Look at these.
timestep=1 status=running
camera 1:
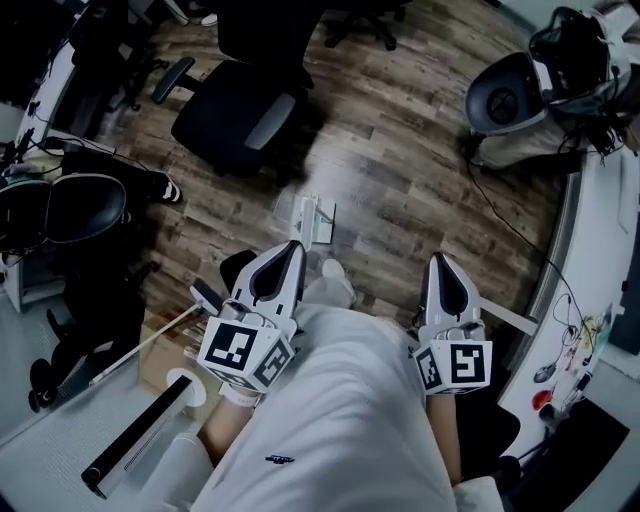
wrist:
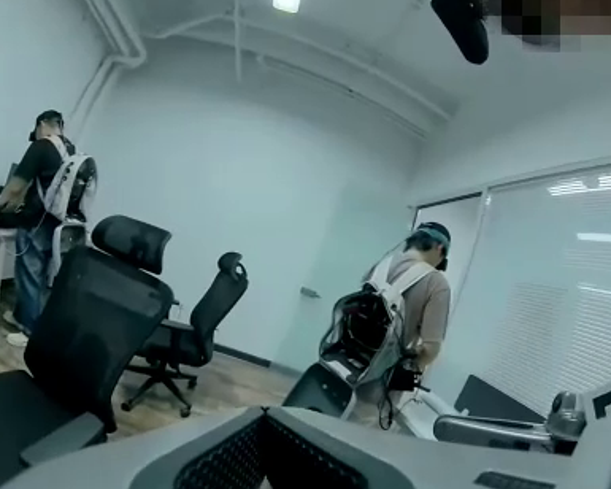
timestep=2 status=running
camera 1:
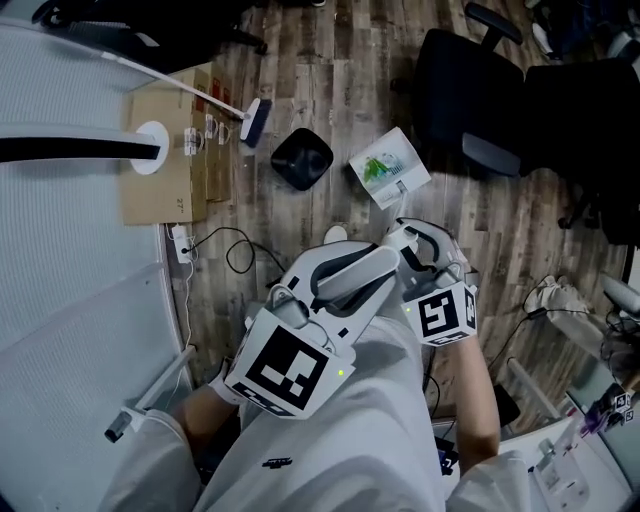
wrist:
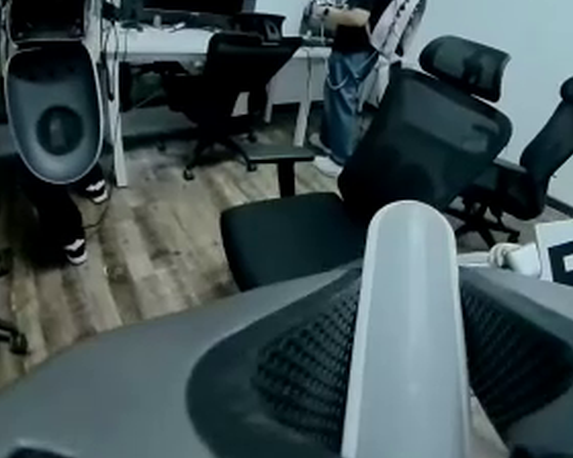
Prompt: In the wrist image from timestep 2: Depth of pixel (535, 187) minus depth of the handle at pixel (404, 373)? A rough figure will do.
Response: About 1.1 metres further away.

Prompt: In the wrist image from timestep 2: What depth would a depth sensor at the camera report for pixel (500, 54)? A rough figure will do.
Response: Pixel (500, 54) sits about 0.7 metres away.

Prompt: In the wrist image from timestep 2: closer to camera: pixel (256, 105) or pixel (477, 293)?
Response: Pretty sure it's pixel (477, 293).

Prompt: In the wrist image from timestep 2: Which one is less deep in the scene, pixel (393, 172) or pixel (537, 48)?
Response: Pretty sure it's pixel (393, 172).

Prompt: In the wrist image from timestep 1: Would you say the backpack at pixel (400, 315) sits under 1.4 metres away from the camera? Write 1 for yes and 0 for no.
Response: 1

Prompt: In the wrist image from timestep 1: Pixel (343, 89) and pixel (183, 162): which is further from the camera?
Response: Pixel (343, 89) is further away.

